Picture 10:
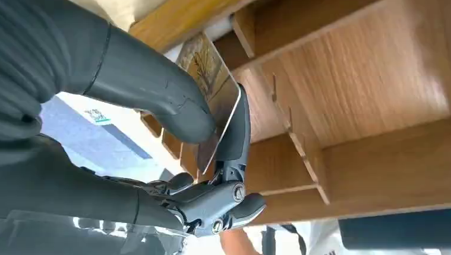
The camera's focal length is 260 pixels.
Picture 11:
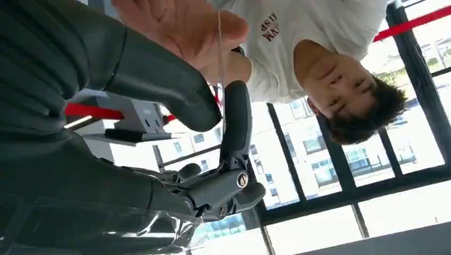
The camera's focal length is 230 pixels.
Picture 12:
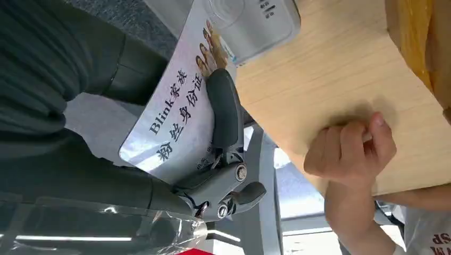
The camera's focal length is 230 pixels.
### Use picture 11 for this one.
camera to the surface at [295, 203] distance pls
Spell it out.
three hundred three centimetres

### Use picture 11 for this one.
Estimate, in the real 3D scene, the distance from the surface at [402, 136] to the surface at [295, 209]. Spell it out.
one hundred fifty-four centimetres

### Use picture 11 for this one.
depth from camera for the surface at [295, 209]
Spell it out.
three hundred one centimetres

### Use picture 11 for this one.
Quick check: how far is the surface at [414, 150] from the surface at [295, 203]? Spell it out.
one hundred fifty-one centimetres

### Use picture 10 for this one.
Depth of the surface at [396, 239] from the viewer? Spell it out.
thirty-nine centimetres

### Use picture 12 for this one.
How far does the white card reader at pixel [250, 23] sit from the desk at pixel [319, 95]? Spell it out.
fourteen centimetres

